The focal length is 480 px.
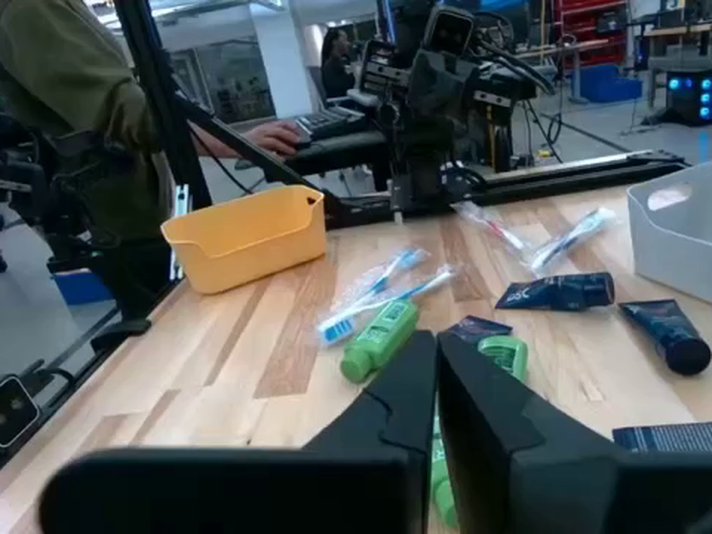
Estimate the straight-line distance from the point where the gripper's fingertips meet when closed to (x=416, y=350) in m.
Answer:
0.02

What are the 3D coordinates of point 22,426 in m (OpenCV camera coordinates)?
(-0.279, 0.134, 0.419)

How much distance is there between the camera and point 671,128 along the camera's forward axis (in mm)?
3667

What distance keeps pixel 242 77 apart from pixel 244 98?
7.12 inches

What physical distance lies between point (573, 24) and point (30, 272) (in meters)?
4.91

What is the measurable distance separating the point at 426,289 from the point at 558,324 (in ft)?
0.49

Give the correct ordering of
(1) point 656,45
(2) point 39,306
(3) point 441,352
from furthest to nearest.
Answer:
1. (1) point 656,45
2. (2) point 39,306
3. (3) point 441,352

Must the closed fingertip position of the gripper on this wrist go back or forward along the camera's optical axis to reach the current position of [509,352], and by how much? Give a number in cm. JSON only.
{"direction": "forward", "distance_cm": 23.5}

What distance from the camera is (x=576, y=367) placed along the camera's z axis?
35.3cm

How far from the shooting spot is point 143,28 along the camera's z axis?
0.66 m

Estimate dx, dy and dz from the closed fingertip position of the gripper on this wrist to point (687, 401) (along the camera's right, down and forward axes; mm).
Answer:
(200, 69, 191)

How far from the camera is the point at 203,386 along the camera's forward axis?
1.436 feet

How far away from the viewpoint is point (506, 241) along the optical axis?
594mm

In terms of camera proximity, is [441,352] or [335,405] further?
[335,405]

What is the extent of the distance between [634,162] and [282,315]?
614 millimetres

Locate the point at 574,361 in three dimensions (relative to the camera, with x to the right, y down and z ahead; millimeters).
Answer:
(170, 73, 360)

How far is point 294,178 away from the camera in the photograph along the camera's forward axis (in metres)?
0.76

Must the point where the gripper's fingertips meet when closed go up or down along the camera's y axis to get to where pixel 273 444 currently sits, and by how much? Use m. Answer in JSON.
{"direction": "down", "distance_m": 0.109}

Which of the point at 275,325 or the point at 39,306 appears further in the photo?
the point at 39,306

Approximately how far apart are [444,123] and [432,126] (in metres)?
0.02

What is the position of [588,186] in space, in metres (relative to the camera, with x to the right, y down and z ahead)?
(0.361, -0.125, 0.720)

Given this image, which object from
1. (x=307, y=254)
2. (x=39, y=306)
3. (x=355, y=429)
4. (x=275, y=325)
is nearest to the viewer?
(x=355, y=429)

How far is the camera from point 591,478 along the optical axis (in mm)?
39

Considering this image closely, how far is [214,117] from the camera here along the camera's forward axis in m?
0.73

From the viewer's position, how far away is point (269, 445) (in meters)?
0.35

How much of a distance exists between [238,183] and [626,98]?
4563 millimetres

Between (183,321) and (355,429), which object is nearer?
(355,429)
